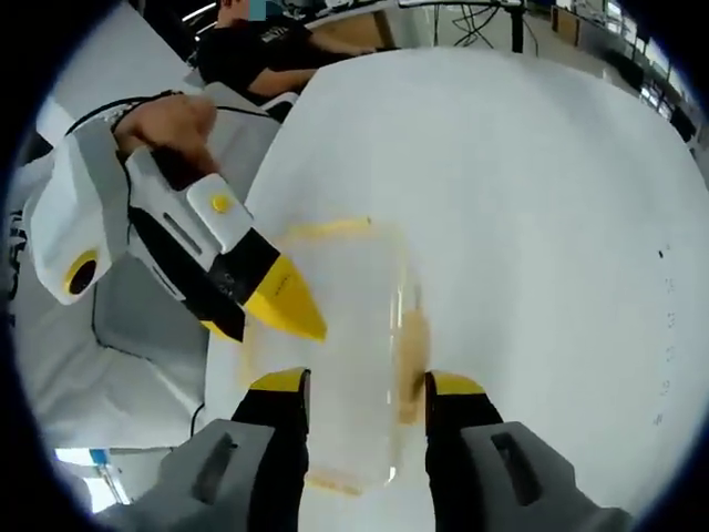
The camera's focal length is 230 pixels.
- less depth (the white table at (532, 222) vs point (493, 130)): the white table at (532, 222)
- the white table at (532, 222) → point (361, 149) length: 21 cm
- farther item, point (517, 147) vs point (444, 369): point (517, 147)
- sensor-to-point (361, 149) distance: 27 cm
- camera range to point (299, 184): 28 cm
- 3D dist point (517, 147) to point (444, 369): 25 cm
